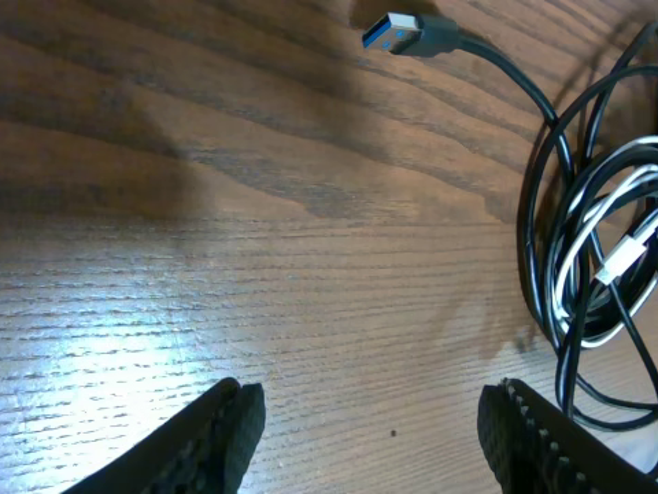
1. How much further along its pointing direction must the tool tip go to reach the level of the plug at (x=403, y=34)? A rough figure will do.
Estimated 7cm.
